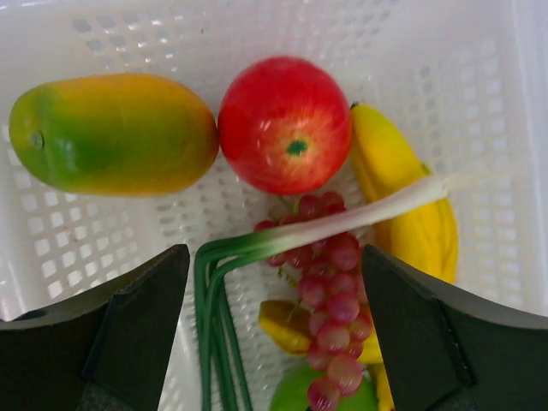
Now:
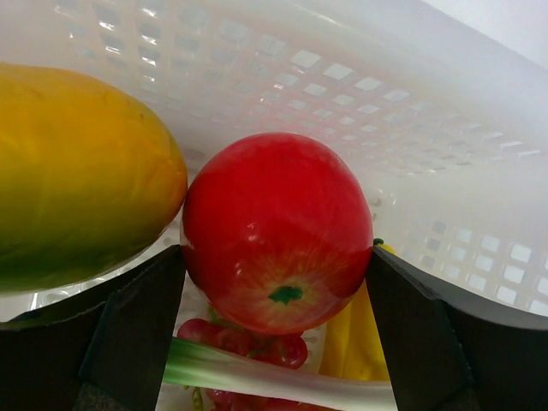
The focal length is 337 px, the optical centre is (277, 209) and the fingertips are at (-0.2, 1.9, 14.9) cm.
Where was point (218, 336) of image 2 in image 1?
[279, 223]
